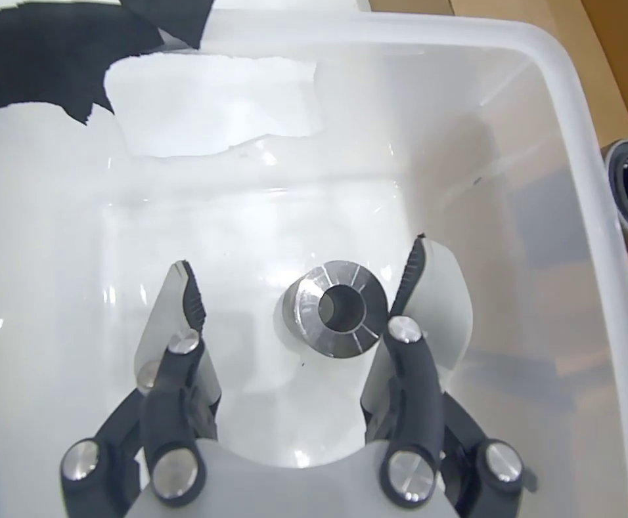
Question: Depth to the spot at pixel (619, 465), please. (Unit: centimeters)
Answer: 8.6 cm, roughly.

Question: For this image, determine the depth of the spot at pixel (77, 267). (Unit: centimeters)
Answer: About 15.2 cm.

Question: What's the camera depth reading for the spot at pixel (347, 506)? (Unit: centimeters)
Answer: Looks like 5.3 cm.

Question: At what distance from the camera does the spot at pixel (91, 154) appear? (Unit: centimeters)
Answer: About 12.5 cm from the camera.

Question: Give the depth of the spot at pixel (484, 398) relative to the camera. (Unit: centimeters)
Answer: Roughly 14.3 cm.

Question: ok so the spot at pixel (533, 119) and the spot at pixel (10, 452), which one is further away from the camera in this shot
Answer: The spot at pixel (10, 452) is deeper.

